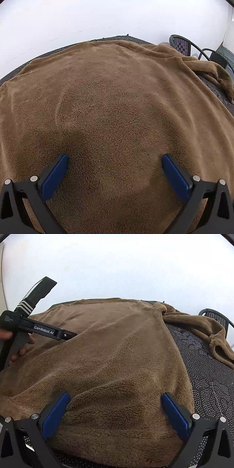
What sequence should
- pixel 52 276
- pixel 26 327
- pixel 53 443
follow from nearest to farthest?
pixel 53 443 < pixel 26 327 < pixel 52 276

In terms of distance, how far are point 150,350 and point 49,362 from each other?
0.165 m

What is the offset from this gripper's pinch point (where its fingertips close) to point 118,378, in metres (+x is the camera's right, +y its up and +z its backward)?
(0.004, 0.014, -0.002)

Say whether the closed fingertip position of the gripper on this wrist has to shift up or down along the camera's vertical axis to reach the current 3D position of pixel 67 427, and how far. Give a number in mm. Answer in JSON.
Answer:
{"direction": "down", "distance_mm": 26}

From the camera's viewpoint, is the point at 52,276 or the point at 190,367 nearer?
the point at 190,367

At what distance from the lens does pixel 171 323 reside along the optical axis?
0.327m

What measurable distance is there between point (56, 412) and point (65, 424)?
0.022 metres

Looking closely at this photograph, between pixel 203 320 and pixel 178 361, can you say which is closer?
pixel 178 361

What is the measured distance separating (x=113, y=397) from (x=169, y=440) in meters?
0.074

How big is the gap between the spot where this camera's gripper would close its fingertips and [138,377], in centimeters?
3.1

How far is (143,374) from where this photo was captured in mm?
133

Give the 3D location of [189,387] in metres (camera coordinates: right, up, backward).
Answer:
(0.091, -0.044, -0.112)

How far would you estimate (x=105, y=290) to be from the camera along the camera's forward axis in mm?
693

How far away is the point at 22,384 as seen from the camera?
11.5cm

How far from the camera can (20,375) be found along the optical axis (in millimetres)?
126

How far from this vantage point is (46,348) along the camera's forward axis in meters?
0.178

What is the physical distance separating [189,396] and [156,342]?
117mm

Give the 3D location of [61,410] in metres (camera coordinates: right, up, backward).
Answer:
(-0.051, -0.054, -0.080)

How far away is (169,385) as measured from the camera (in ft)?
0.394

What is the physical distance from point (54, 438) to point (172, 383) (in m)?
0.146

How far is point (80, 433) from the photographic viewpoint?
75mm

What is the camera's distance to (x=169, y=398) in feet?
0.294

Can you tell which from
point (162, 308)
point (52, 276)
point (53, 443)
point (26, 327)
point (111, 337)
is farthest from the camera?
point (52, 276)

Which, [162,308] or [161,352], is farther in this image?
[162,308]

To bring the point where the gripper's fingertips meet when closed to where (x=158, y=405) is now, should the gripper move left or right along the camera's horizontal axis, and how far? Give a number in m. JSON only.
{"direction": "right", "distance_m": 0.045}

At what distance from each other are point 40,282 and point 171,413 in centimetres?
25.1

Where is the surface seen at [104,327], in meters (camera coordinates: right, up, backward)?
(-0.027, 0.051, -0.232)
